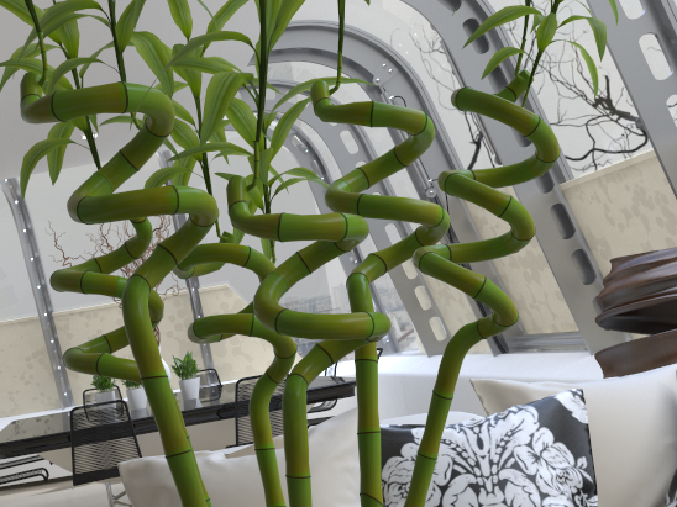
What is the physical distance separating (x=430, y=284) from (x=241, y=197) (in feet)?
28.2

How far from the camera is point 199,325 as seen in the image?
1.01 metres

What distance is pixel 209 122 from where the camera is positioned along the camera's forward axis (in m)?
0.87

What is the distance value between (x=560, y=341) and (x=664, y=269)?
10.6ft

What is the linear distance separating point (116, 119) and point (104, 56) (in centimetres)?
553

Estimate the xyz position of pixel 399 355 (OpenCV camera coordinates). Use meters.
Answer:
(0.59, 0.99, 10.52)

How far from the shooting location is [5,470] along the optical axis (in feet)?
35.7

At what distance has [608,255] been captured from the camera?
631 cm

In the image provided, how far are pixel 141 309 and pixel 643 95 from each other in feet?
14.5

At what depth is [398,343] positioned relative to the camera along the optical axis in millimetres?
11304

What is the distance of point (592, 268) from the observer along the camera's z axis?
257 inches

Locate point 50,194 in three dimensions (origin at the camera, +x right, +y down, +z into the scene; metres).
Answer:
(-2.89, -0.60, 10.92)

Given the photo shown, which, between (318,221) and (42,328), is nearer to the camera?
(318,221)

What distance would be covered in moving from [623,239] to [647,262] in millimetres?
2067

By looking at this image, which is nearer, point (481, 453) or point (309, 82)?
point (309, 82)

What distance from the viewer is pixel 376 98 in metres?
7.94

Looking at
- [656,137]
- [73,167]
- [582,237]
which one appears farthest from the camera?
[73,167]

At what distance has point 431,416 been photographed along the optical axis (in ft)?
2.93

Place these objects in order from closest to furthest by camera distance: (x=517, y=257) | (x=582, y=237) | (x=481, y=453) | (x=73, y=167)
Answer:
(x=481, y=453), (x=582, y=237), (x=517, y=257), (x=73, y=167)

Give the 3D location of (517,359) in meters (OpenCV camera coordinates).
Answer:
(1.21, 0.72, 7.46)

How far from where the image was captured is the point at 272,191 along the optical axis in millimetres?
11049

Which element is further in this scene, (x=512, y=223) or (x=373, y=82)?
(x=373, y=82)

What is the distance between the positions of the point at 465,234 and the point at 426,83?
110 cm
